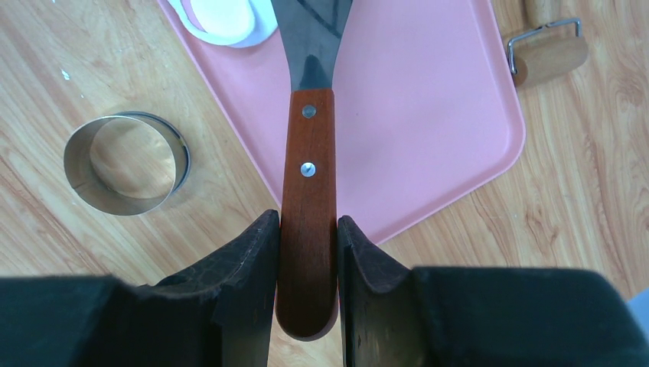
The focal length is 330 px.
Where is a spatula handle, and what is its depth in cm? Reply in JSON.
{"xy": [307, 280], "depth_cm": 12.6}
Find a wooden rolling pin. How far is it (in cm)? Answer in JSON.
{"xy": [548, 60], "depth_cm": 26.1}
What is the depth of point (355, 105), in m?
0.264
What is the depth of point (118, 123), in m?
0.234
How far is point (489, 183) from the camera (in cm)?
30.9
